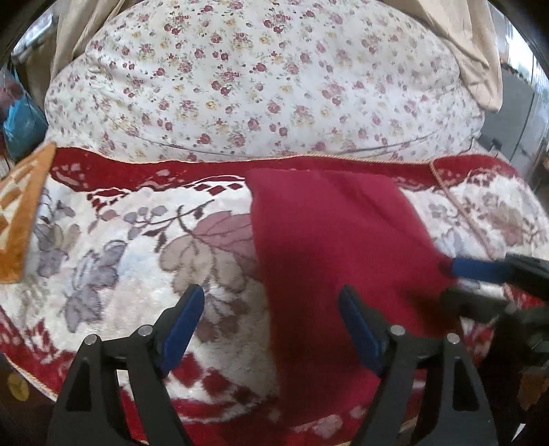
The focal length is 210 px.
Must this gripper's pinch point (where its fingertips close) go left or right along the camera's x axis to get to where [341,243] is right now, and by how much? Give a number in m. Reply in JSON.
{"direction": "right", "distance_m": 0.059}

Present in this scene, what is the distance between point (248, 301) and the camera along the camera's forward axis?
200 mm

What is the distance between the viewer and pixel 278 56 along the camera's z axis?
37.0 centimetres

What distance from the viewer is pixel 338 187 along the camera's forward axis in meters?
0.225

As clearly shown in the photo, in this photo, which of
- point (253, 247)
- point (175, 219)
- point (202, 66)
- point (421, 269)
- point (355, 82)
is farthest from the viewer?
point (355, 82)

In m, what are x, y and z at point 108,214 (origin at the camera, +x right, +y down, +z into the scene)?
(-0.298, -0.028, 0.300)

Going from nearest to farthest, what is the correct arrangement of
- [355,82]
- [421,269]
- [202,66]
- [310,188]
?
[421,269], [310,188], [202,66], [355,82]

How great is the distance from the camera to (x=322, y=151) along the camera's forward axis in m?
0.460

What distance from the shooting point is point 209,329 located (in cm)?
17.9

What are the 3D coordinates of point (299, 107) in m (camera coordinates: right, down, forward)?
(0.062, -0.276, 0.416)

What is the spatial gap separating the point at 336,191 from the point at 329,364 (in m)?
0.172

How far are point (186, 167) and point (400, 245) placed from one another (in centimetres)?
42.0

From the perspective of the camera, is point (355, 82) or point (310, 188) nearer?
point (310, 188)

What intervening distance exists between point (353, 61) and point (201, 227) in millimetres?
546

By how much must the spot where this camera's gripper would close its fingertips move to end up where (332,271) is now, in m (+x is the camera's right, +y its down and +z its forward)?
(0.047, -0.003, 0.024)

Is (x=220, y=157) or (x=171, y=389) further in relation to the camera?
(x=220, y=157)

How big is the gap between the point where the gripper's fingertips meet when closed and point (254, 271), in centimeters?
9.3

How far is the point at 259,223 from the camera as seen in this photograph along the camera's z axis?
0.653 ft

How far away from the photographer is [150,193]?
12.77 inches

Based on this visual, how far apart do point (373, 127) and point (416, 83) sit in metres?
0.275

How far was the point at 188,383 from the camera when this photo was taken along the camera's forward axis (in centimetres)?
14.5

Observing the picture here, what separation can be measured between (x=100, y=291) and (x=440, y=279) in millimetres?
362

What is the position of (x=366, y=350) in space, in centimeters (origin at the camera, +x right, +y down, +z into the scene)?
(4.0, 5.0, 7.1)

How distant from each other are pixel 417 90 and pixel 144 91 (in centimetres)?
78.0

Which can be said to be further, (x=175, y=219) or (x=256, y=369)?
(x=175, y=219)

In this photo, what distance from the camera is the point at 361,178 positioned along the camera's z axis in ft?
0.778

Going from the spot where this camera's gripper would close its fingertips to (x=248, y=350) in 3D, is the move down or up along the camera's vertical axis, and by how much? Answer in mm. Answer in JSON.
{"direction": "down", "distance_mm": 74}
